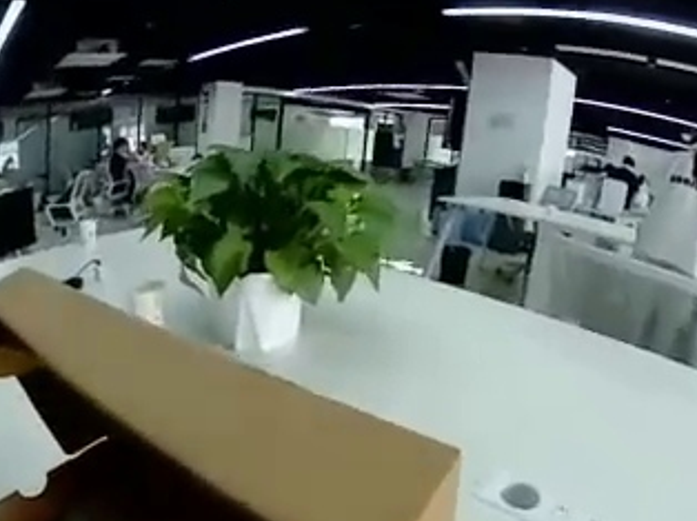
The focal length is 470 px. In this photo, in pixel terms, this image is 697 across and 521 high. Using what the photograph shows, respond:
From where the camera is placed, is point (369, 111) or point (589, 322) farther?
point (369, 111)

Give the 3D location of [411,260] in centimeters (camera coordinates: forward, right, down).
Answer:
(468.5, 63.1, -0.3)

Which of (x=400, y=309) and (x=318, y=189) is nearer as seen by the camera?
(x=318, y=189)

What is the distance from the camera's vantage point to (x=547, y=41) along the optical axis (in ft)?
15.168

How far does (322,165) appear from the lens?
662 mm

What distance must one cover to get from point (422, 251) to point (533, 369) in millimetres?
4103

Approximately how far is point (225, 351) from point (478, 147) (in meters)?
5.228

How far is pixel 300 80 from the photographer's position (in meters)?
6.525

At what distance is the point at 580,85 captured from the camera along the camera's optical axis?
5.535m

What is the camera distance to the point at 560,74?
4959 millimetres

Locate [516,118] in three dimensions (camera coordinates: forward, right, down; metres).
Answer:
(5.114, 1.887, -1.753)

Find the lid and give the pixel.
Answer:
(227, 428)

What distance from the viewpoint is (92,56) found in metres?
4.924

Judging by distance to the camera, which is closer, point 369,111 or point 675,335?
point 675,335

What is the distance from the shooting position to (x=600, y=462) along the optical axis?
44.8 cm

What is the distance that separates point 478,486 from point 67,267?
121.6 cm

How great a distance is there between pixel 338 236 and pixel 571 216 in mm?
3542

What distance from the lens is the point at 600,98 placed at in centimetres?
549.3
